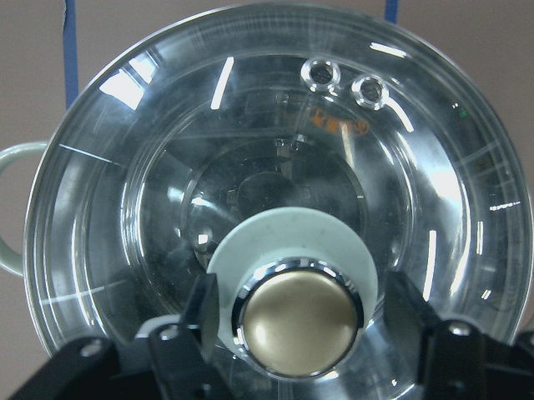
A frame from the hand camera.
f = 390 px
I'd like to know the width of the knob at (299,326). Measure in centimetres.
3.7 centimetres
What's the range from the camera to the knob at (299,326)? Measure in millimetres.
129 millimetres
